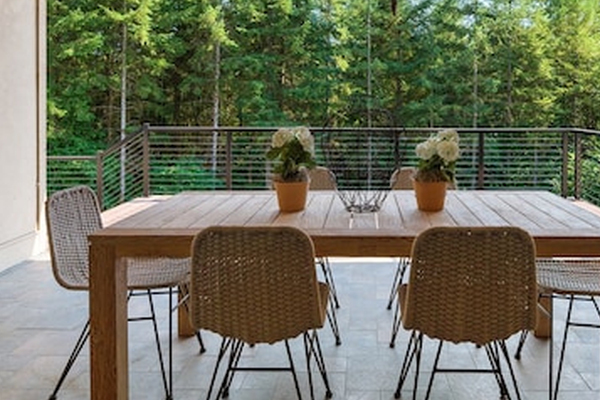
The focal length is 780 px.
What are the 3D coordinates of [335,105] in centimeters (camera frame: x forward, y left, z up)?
(1411, -64, 170)

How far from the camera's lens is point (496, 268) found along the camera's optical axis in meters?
2.18

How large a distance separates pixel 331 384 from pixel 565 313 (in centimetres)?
168

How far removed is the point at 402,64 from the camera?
1397 cm

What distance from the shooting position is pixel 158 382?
3155 millimetres

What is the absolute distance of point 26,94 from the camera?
5985 mm

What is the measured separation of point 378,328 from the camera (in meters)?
3.93

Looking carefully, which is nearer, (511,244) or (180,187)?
(511,244)

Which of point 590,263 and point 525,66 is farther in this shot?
point 525,66

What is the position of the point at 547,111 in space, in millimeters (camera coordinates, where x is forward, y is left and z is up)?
(14069, -4521, 1617)

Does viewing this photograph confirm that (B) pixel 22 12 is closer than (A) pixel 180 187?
Yes

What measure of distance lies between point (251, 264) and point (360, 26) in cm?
1235

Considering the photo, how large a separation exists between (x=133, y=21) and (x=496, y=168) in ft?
23.6

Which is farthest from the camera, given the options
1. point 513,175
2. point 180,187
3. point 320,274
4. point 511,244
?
point 180,187

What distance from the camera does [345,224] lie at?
2.64 meters

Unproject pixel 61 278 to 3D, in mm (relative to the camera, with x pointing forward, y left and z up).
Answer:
(2930, 866, -287)

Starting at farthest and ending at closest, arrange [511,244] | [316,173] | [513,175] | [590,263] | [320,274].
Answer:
[513,175] → [320,274] → [316,173] → [590,263] → [511,244]

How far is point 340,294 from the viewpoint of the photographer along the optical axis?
189 inches

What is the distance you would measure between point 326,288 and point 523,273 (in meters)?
0.79

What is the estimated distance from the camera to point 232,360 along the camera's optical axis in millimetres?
2584

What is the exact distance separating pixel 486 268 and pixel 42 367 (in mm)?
2075

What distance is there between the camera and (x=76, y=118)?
14.3 m

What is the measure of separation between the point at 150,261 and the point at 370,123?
10238 mm
